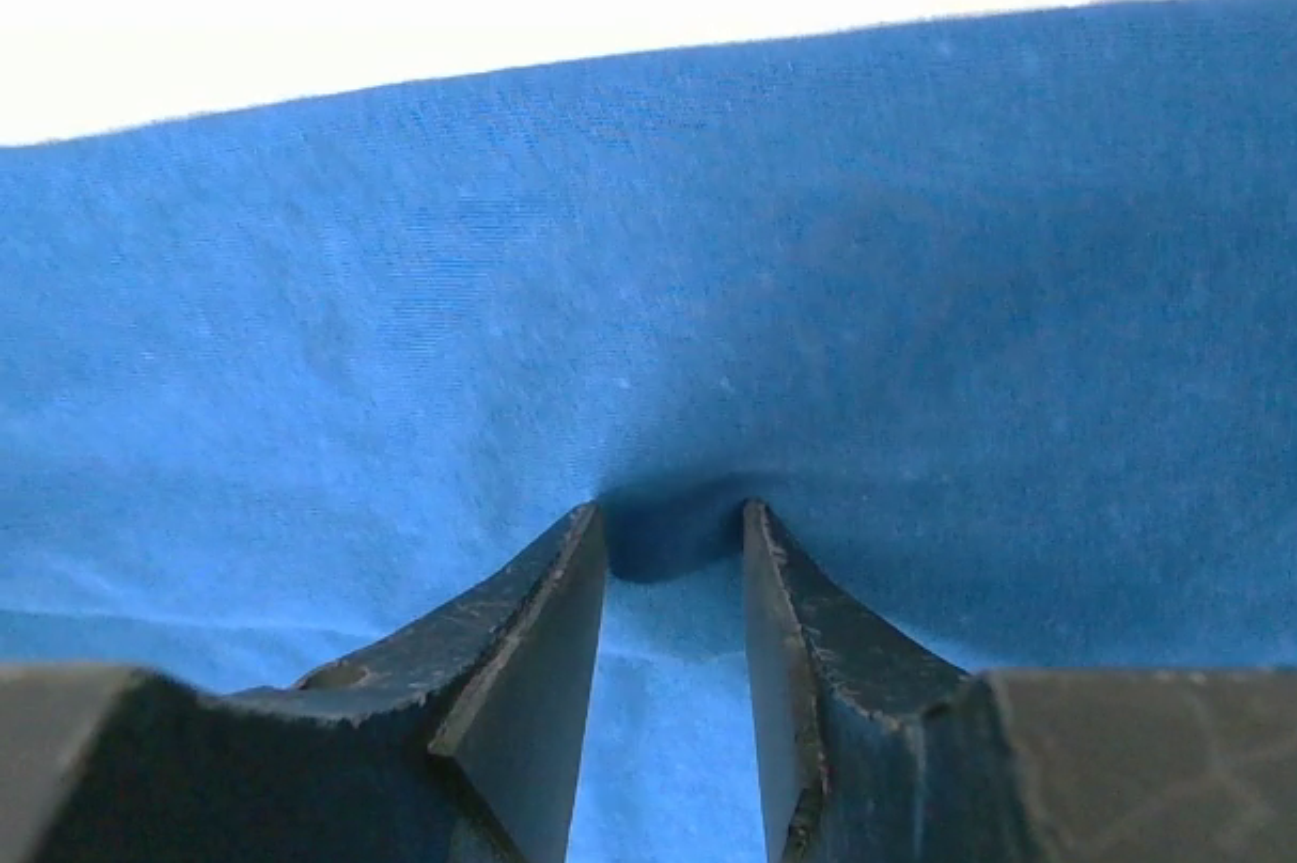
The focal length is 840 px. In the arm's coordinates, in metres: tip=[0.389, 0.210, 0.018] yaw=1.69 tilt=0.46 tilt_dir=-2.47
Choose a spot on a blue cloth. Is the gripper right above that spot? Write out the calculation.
Blue cloth: at (994, 293)
Spot straight below the gripper: (688, 494)
Error right in the picture ≈ 0.049 m
Error up in the picture ≈ 0.042 m
Picture right, in the arm's axes = (cos(yaw), sin(yaw)) = (cos(1.69), sin(1.69)) = (-0.119, 0.993)
Picture up, in the arm's axes = (-sin(yaw), cos(yaw)) = (-0.993, -0.119)
Move = error right * picture right + error up * picture up = 0.049 * (-0.119, 0.993) + 0.042 * (-0.993, -0.119) = (-0.048, 0.044) m
New position = tip + move = (0.389, 0.210) + (-0.048, 0.044) = (0.341, 0.254) m
Distance to move = sqrt((-0.048)^2 + 0.044^2) = 0.065 m
Lined up (within 0.02 m)? 0.065 >= 0.02, so no
